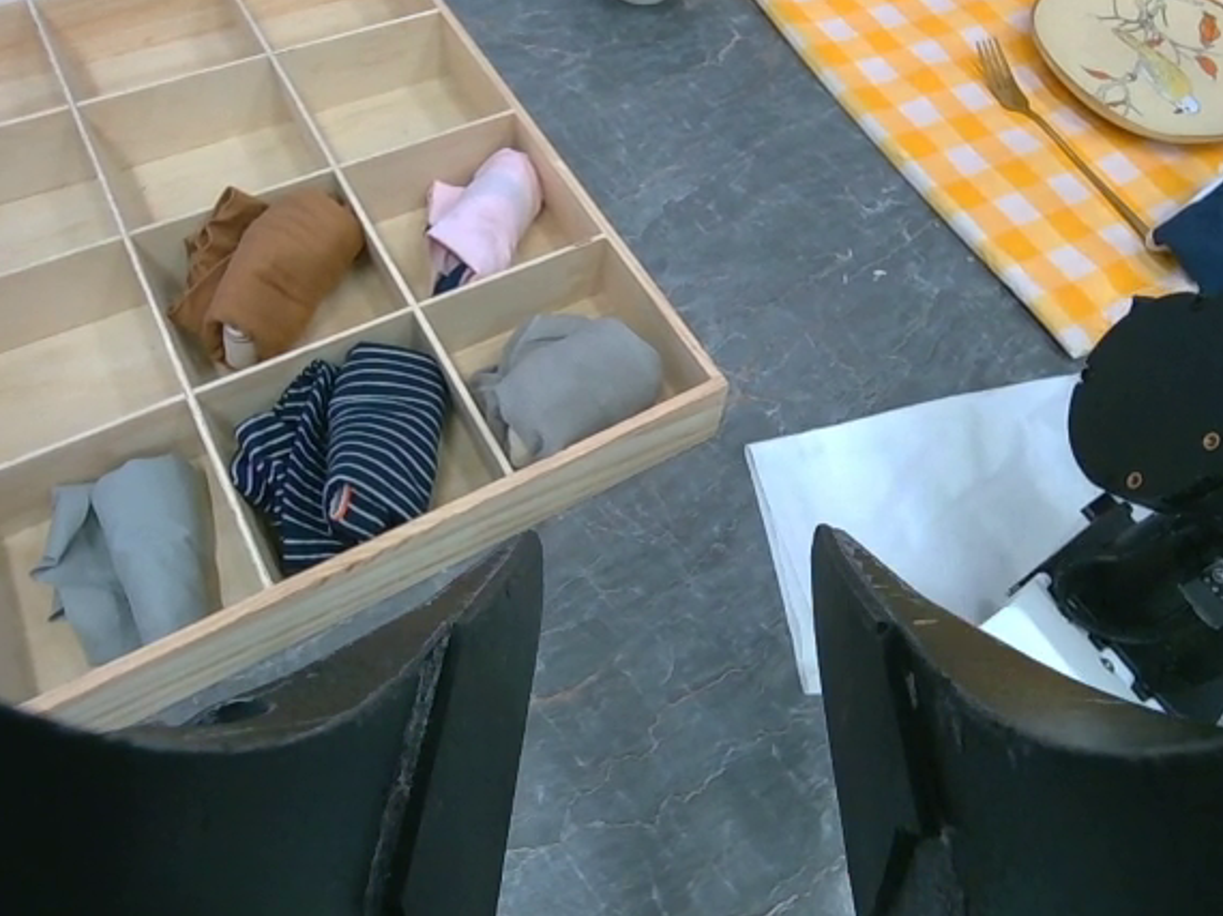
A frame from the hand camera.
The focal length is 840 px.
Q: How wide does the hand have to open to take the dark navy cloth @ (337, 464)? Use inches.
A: Best guess: 3.9 inches.
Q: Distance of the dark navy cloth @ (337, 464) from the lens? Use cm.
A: Estimated at 36.0 centimeters.
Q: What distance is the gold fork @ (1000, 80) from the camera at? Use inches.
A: Approximately 24.5 inches.
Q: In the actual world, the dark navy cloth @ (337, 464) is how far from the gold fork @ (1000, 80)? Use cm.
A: I get 54.4 centimeters.
